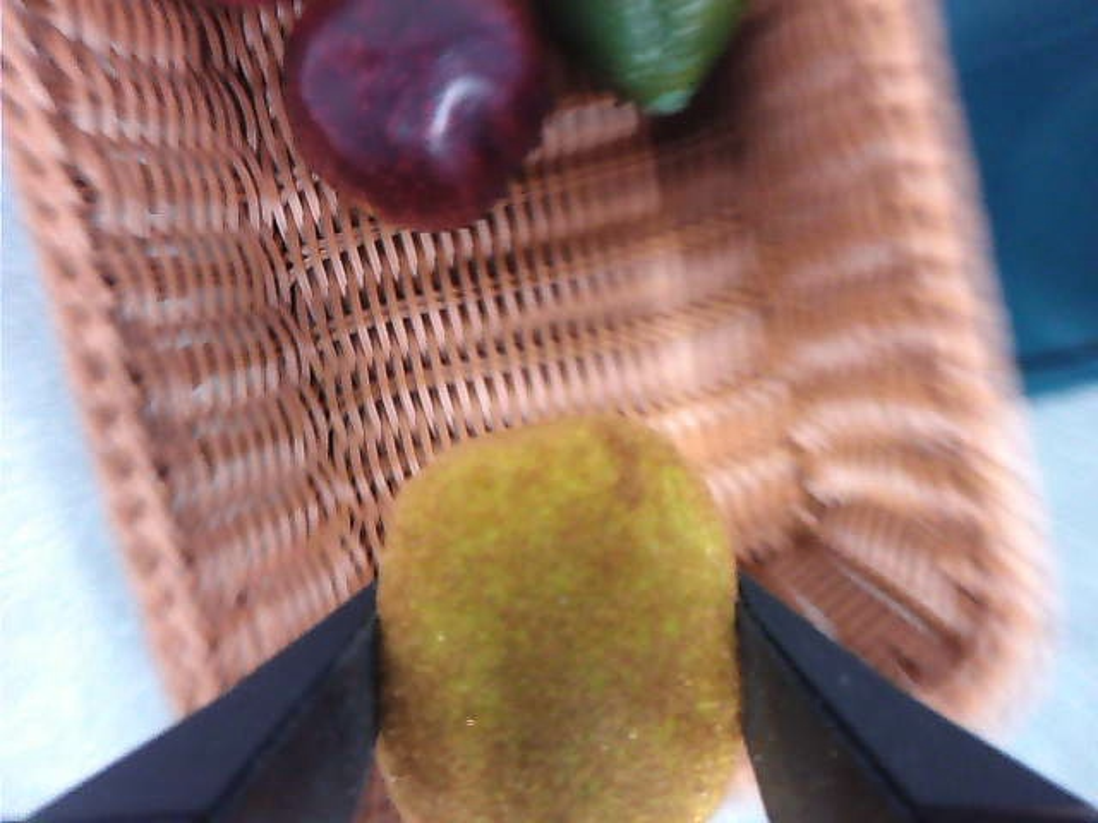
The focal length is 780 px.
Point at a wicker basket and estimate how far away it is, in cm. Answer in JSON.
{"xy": [517, 343], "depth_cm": 22.9}
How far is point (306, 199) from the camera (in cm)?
22.5
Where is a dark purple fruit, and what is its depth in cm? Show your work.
Position in the image: (421, 103)
Edges: (289, 115), (546, 115)
Apparent span = 546 - 289 = 257 px
Real span ≈ 5.9 cm
Depth = focal length * real span / apparent span = 780 * 5.9 / 257 = 17.9 cm
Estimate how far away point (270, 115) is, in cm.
22.1
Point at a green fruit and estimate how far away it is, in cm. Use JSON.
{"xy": [652, 42], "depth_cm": 18.0}
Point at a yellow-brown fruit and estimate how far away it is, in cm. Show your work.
Position in the image: (558, 619)
Edges: (380, 619), (735, 619)
Apparent span = 735 - 380 = 355 px
Real span ≈ 4.8 cm
Depth = focal length * real span / apparent span = 780 * 4.8 / 355 = 10.5 cm
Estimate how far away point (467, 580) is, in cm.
10.1
